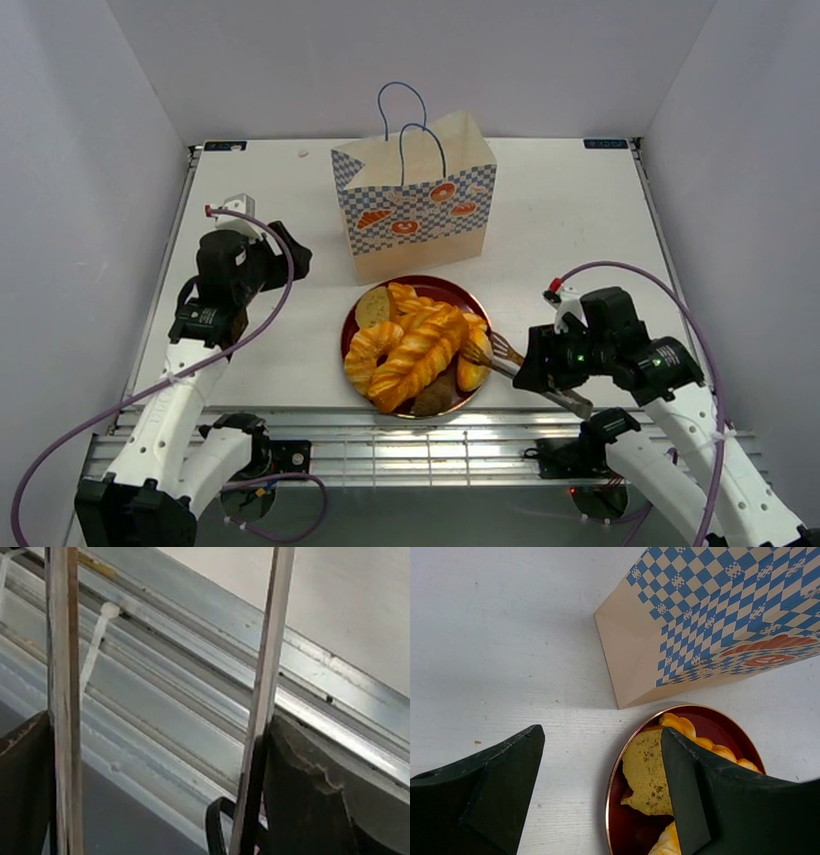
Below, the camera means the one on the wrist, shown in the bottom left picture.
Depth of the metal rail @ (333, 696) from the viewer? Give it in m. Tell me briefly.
The estimated depth of the metal rail @ (333, 696) from the camera is 0.26 metres.
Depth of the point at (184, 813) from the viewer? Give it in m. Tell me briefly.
The estimated depth of the point at (184, 813) from the camera is 0.32 metres.
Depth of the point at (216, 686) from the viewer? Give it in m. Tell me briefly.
The estimated depth of the point at (216, 686) from the camera is 0.29 metres.
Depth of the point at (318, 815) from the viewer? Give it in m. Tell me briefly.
The estimated depth of the point at (318, 815) from the camera is 0.09 metres.
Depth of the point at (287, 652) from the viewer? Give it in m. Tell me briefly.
The estimated depth of the point at (287, 652) from the camera is 0.26 metres.
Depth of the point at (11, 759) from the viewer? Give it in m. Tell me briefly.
The estimated depth of the point at (11, 759) from the camera is 0.11 metres.
